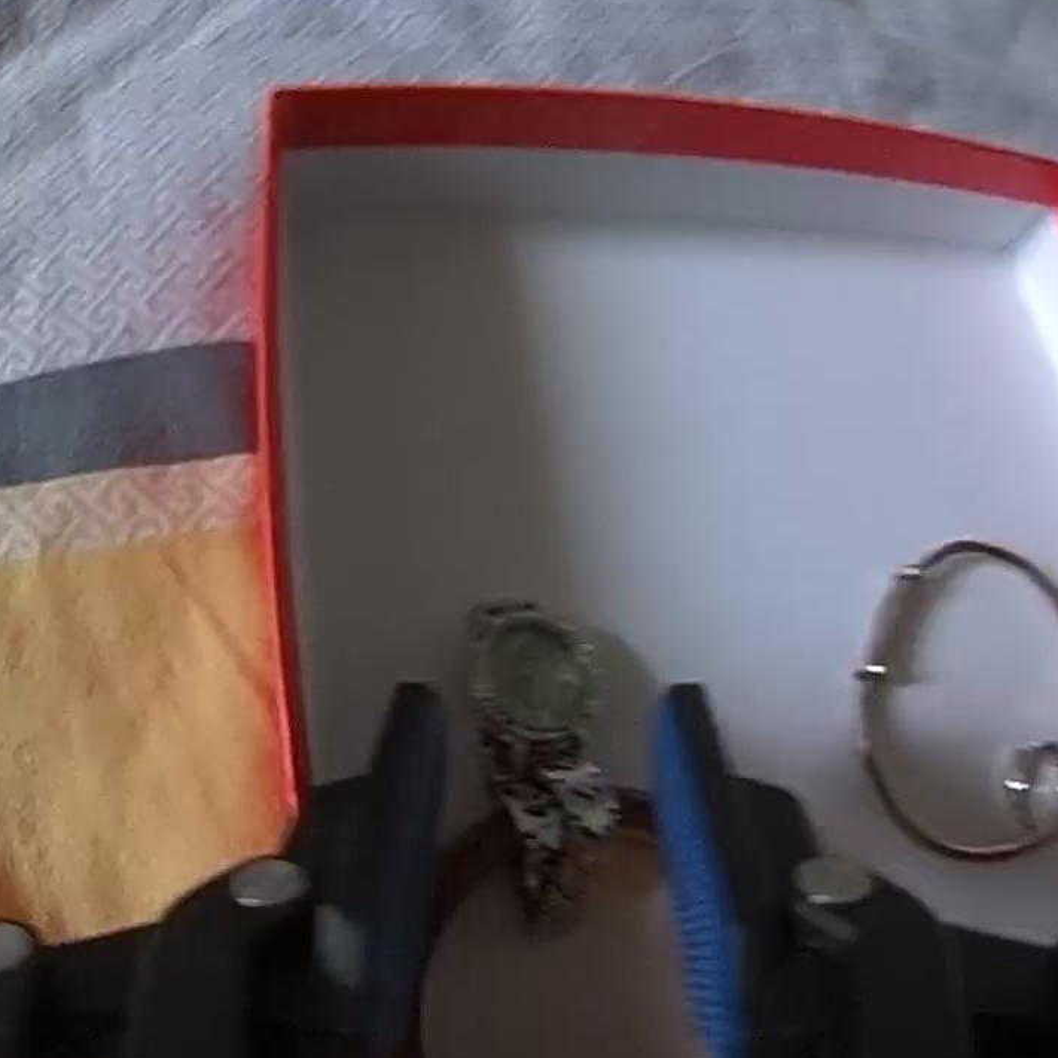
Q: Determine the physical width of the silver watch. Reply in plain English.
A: About 0.7 inches across.
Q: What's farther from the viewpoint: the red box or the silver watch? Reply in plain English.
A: The red box, it's more distant.
